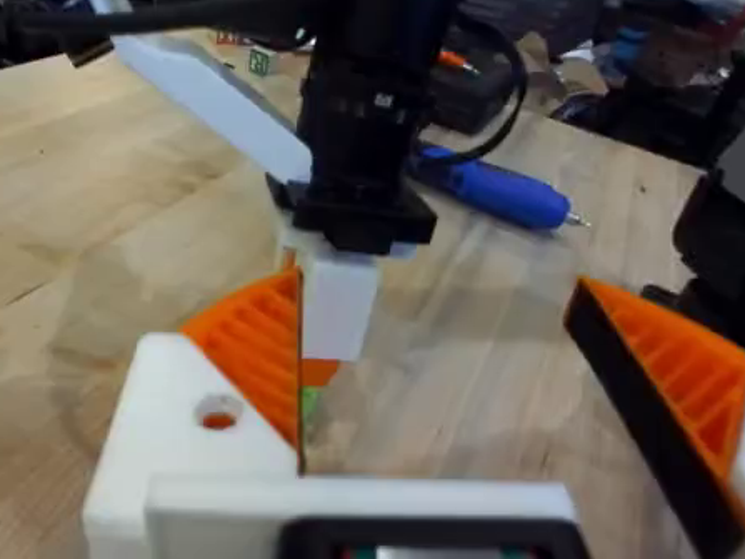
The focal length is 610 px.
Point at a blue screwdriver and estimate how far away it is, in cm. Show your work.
Location: (490, 189)
Endpoints: (491, 215), (507, 171)
Size in pixels = √((507 - 491)² + (215 - 171)²) = 47 px
True size ≈ 4.5 cm
Depth = focal length · true size / size in pixels = 610 · 4.5 / 47 = 58.4 cm
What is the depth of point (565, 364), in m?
0.446
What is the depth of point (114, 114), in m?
0.643
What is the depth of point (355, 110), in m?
0.260
